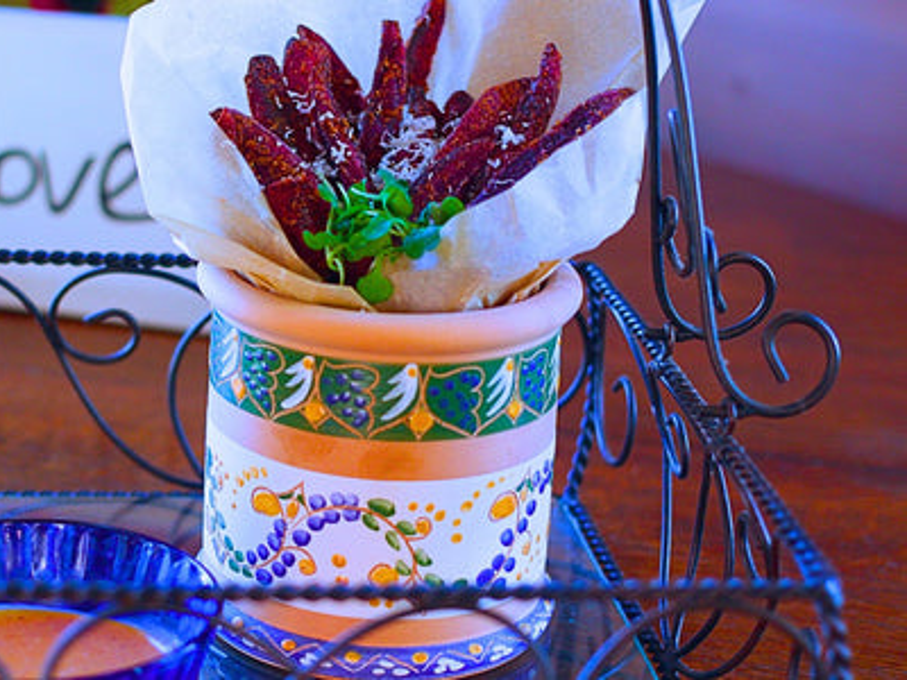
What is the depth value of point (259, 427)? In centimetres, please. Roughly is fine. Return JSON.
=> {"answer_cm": 62}
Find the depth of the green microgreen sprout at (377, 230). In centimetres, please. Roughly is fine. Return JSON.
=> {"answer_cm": 58}
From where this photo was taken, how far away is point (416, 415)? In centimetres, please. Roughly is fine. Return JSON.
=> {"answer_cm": 60}
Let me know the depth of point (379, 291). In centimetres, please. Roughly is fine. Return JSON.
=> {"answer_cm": 60}
